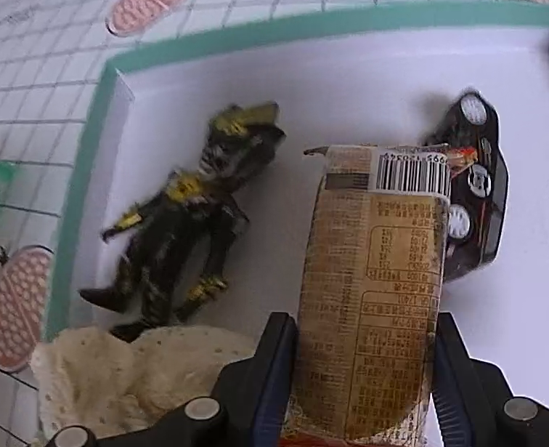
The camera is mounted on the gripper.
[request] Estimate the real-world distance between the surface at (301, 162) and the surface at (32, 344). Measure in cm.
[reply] 16.1 centimeters.
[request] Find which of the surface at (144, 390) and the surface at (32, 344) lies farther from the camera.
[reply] The surface at (32, 344).
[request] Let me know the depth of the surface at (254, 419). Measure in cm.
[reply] 8.2 centimeters.
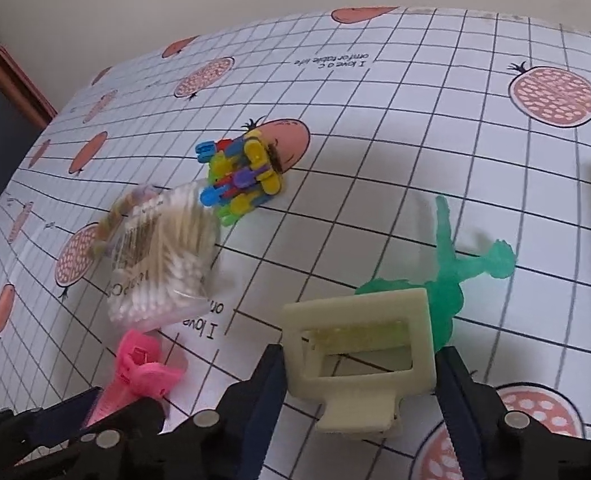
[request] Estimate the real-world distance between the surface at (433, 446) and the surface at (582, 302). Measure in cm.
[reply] 8.6 centimeters.
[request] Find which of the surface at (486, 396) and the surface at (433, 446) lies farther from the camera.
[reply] The surface at (433, 446).
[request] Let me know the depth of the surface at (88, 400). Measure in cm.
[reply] 15.0 centimeters.
